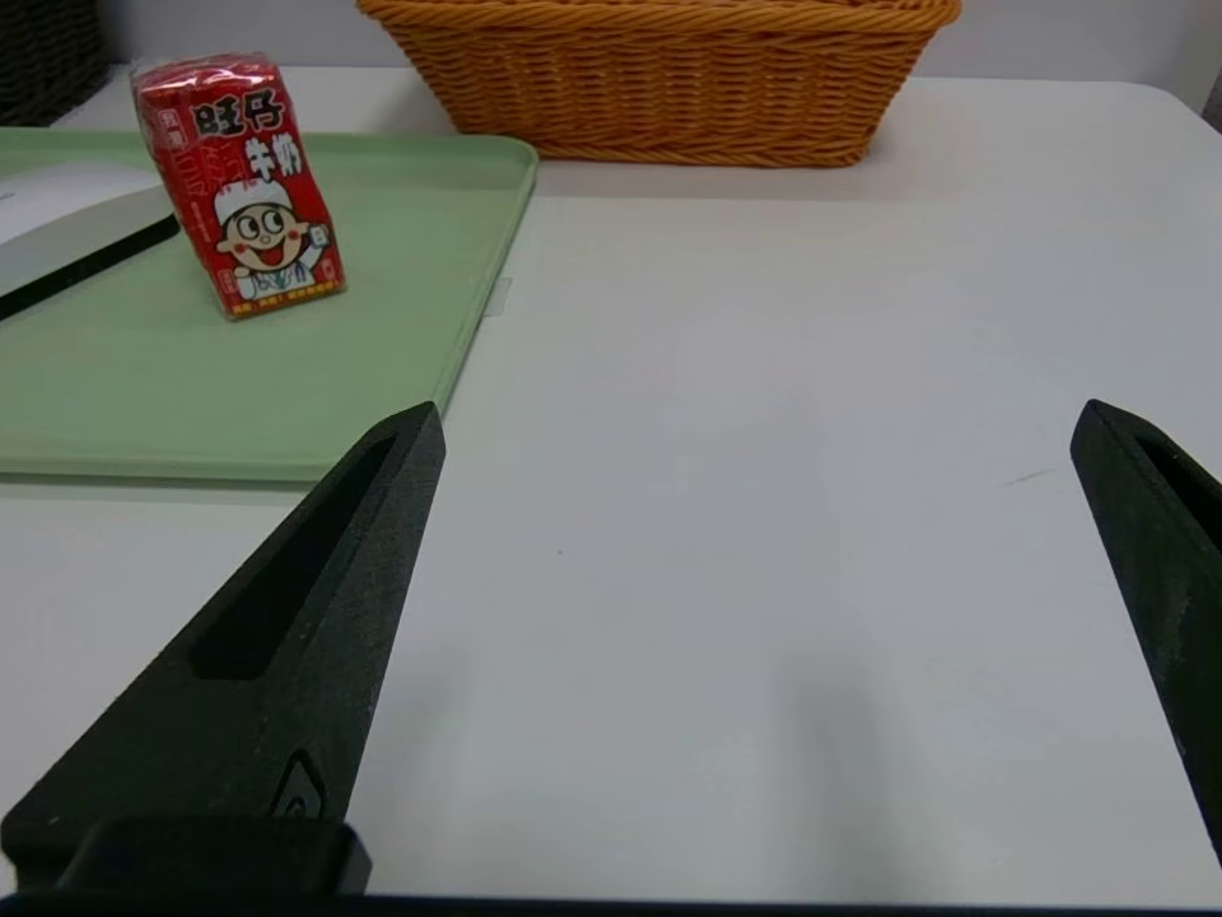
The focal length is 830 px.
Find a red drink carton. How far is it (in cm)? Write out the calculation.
Position in the image: (210, 99)
Edge pixels: (173, 204), (306, 159)
Size in pixels = √((306 − 173)² + (204 − 159)²) = 140 px
Real size ≈ 4.9 cm
Depth = focal length × real size / size in pixels = 830 × 4.9 / 140 = 29.1 cm
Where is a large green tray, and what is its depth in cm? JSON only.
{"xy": [120, 386], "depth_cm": 30.0}
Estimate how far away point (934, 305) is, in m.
0.348
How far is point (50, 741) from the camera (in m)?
0.199
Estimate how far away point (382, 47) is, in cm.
57.2
